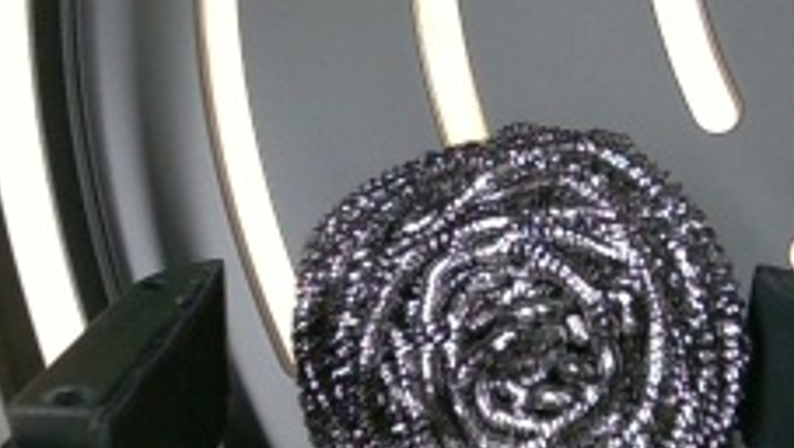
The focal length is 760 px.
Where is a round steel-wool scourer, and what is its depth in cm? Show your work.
Pixel: (526, 348)
Opposite edges: (312, 439), (732, 284)
Span in pixels = sqrt((732 - 312)^2 + (439 - 284)^2) = 448 px
Actual span: about 4.6 cm
Distance = focal length * actual span / span in pixels = 760 * 4.6 / 448 = 7.8 cm
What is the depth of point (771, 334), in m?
0.086
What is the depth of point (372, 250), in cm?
8.0
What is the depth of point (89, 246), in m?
0.141
